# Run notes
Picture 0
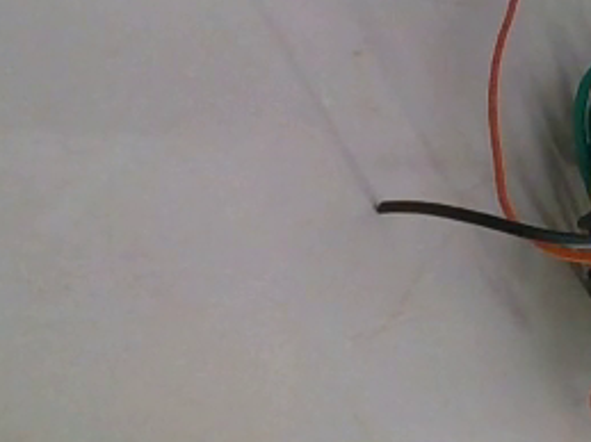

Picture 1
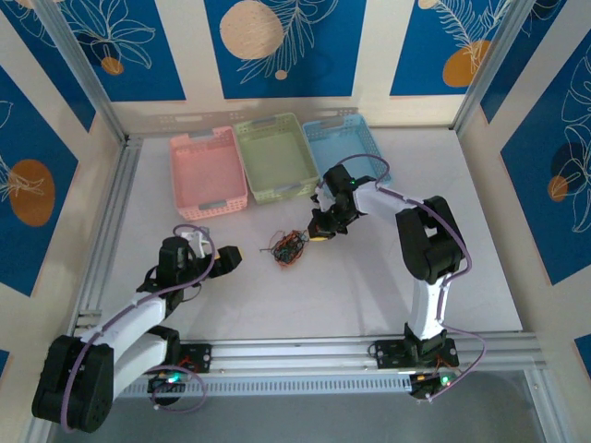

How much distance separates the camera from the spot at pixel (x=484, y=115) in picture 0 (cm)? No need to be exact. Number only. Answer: 22
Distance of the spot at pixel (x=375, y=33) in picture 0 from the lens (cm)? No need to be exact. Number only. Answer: 20
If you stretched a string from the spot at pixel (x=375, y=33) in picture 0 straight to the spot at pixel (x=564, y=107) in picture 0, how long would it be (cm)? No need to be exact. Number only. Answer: 7
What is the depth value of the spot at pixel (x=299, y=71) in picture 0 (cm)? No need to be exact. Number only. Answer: 18
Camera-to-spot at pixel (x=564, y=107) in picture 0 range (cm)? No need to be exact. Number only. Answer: 25
